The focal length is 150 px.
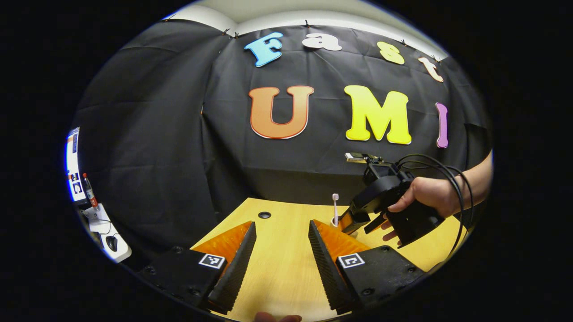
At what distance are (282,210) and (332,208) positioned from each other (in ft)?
0.753

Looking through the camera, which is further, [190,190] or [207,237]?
[190,190]

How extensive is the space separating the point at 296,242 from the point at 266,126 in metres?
0.521

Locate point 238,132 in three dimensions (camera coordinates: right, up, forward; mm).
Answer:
(-218, 157, 605)

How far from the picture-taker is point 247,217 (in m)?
0.464

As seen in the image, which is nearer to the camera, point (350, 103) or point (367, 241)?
point (367, 241)

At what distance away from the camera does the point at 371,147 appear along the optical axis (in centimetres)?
54.7

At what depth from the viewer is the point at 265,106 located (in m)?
0.594

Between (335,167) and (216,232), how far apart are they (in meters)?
0.533

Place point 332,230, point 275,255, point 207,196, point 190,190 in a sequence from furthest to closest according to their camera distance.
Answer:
point 207,196 → point 190,190 → point 275,255 → point 332,230

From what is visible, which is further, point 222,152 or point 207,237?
point 222,152

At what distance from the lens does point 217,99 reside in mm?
571

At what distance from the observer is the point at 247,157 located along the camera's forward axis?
24.54 inches

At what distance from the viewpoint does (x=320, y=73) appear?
1.794ft

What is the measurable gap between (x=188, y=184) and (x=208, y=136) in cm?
27.0

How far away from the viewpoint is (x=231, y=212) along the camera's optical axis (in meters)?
0.684

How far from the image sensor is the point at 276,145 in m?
0.605

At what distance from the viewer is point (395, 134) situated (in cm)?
50.3

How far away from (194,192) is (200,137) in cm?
29.3

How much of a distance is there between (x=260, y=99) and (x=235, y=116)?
0.146 metres

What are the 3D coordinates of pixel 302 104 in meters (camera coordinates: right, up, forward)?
(0.072, 0.292, 0.575)

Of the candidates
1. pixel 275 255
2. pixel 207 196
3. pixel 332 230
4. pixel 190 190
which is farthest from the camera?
pixel 207 196

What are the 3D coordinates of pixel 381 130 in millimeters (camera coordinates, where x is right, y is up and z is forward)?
(427, 165, 522)
